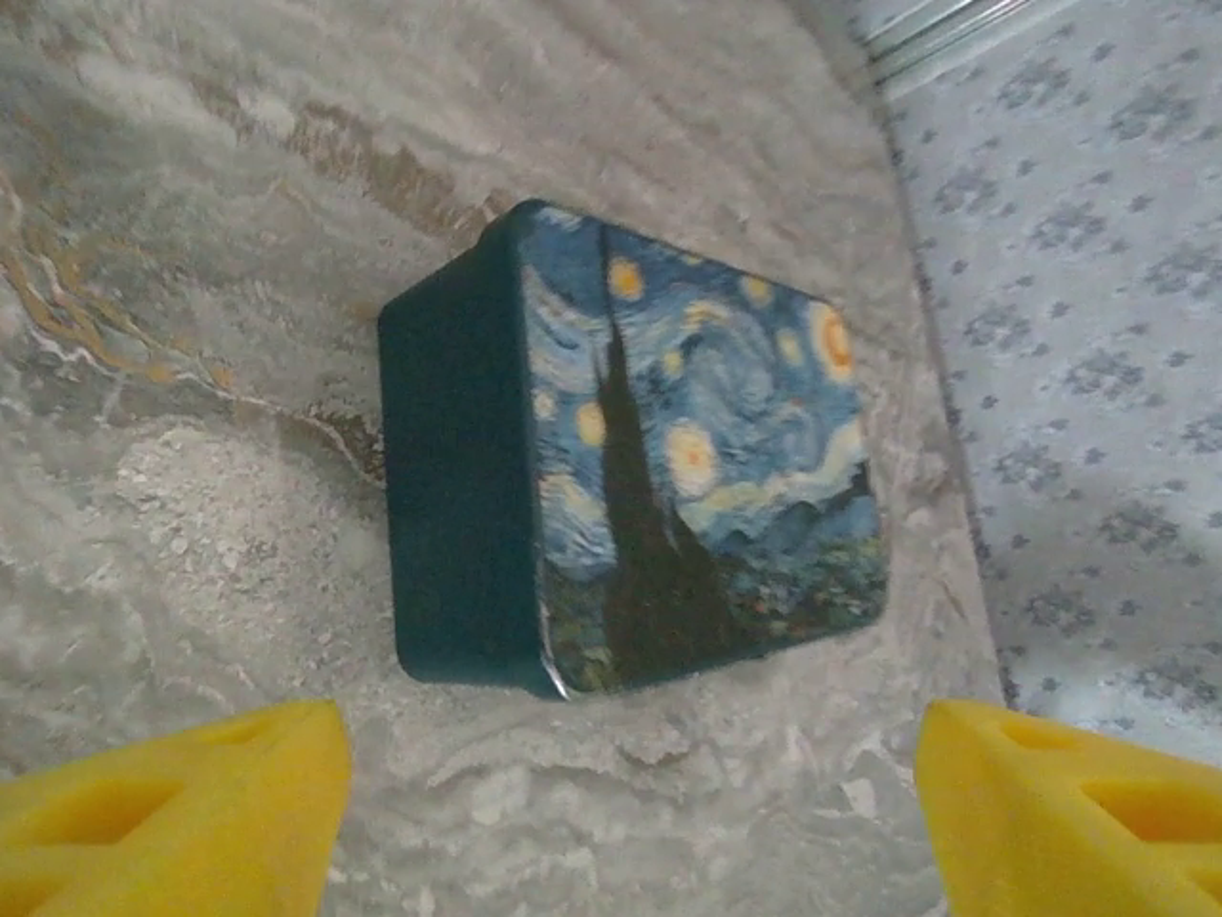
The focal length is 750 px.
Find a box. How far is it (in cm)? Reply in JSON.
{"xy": [631, 501], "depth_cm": 20.0}
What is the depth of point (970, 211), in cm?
61.7
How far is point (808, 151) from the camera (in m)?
0.488
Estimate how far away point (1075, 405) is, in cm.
57.4
